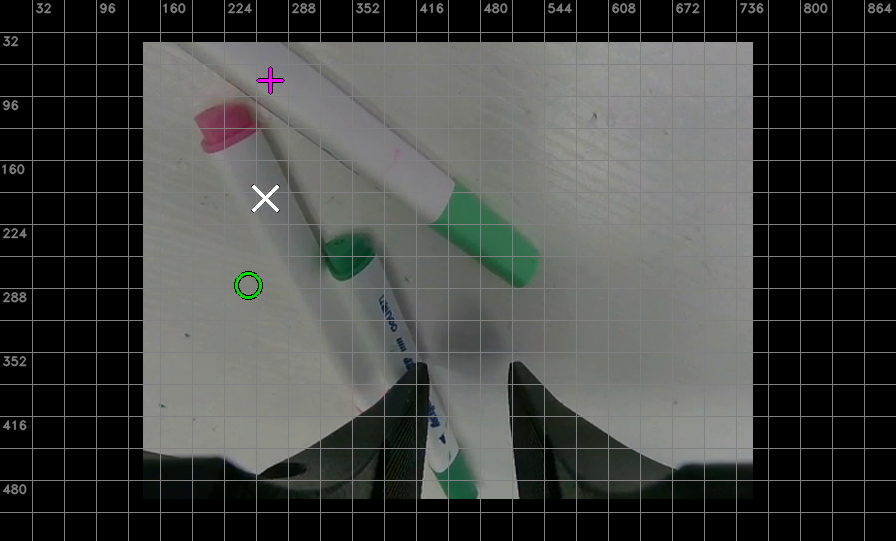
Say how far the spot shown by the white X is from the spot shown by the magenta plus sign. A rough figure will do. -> 3 centimetres
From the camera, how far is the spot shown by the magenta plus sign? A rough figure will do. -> 11 centimetres
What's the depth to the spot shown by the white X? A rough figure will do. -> 12 centimetres
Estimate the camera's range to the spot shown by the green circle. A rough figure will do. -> 14 centimetres
